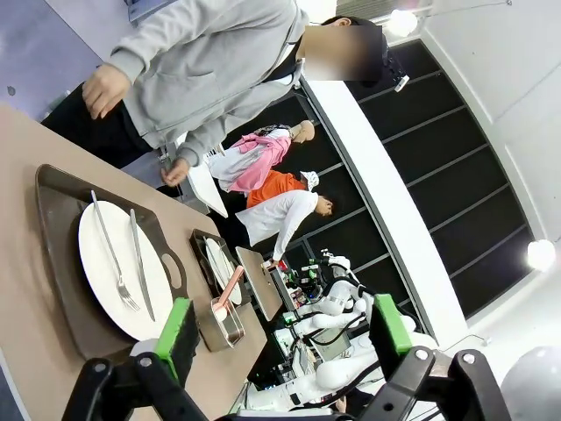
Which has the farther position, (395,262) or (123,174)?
(395,262)

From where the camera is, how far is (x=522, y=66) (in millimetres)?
3079

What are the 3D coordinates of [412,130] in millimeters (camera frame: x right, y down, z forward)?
(2188, -1408, 4794)

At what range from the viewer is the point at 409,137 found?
478.5 cm

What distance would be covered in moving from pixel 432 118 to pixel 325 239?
2736 millimetres

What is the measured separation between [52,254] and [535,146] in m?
5.314

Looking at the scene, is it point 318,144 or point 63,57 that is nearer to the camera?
point 63,57

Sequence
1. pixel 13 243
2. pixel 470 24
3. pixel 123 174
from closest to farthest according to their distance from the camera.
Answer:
pixel 13 243 < pixel 123 174 < pixel 470 24

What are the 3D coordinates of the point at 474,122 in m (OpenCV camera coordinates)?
(3.416, -1.636, 4.673)

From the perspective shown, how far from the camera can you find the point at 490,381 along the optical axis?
7.5 cm

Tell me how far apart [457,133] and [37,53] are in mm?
5683

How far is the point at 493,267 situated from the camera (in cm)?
430.3

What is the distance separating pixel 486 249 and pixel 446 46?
3.500 m

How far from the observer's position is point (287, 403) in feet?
3.453

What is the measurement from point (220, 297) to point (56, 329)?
49.1cm

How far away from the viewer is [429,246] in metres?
4.496

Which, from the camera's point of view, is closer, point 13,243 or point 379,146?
point 13,243

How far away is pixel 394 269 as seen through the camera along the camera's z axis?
466.3cm

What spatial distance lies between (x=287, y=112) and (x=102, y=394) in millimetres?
5486

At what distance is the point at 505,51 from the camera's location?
127.86 inches

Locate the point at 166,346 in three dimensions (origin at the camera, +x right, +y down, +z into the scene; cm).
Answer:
(-4.1, 4.8, 10.5)

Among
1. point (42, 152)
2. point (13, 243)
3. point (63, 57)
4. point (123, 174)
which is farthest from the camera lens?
point (63, 57)

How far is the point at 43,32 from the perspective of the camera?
5.729 feet
